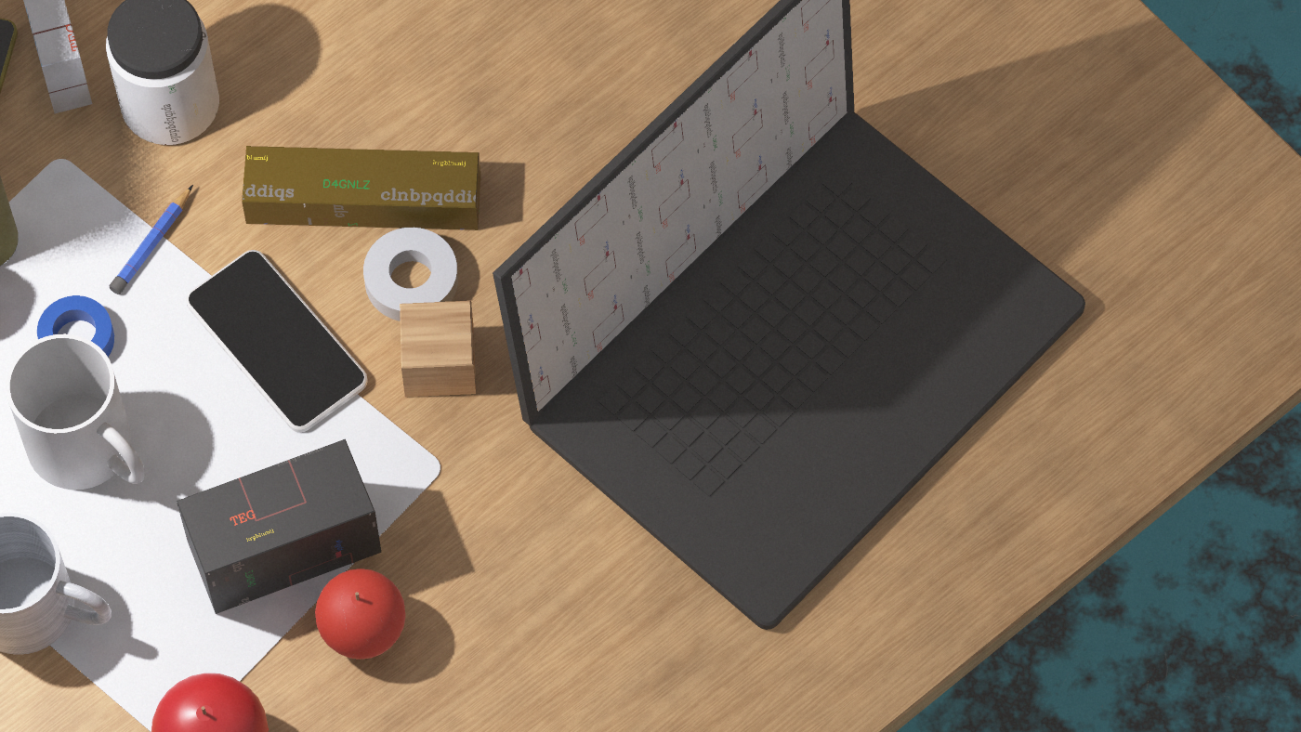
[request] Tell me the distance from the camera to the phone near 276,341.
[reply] I'd estimate 3.00 meters.
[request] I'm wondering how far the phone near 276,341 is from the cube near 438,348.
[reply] It's about 0.13 meters.
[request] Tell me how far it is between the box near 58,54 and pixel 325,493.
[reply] Straight line: 0.42 meters.
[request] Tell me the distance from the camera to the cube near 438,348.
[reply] Depth: 2.95 meters.
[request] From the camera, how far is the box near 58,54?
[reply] 3.02 meters, roughly.
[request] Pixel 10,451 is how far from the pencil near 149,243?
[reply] approx 0.19 meters
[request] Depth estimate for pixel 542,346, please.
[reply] It's 2.90 meters away.
